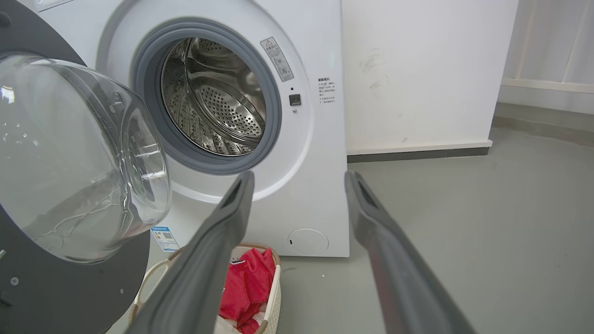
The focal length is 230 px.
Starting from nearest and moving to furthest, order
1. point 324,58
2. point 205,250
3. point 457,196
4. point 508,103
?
point 205,250, point 324,58, point 457,196, point 508,103

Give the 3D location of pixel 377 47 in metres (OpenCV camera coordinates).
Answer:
(0.324, -0.463, 0.893)

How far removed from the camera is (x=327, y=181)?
0.523m

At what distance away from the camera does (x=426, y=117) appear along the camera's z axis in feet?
3.269

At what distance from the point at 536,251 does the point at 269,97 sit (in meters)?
0.820

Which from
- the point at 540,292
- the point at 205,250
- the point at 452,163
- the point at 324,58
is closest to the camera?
the point at 205,250

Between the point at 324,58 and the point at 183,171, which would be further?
the point at 183,171

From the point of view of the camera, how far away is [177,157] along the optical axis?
578mm

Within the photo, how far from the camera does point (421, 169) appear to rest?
1022mm

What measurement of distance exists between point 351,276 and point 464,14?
978mm

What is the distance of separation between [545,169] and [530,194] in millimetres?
231

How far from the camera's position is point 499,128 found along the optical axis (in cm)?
123.8

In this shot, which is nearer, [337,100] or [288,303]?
[337,100]

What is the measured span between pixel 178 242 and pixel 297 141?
20.56 inches

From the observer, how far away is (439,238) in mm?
691

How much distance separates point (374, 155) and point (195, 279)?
1138mm

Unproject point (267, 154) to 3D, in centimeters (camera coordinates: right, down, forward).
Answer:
(-6.3, -2.5, 53.5)

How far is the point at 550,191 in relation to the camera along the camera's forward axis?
0.777 meters

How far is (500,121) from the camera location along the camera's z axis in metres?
1.241

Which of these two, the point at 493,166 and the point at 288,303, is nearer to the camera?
the point at 288,303

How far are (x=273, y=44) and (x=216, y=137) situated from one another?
499 millimetres

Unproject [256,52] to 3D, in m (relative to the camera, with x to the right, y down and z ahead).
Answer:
(-0.070, -0.212, 0.429)

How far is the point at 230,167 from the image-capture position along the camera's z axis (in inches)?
22.10
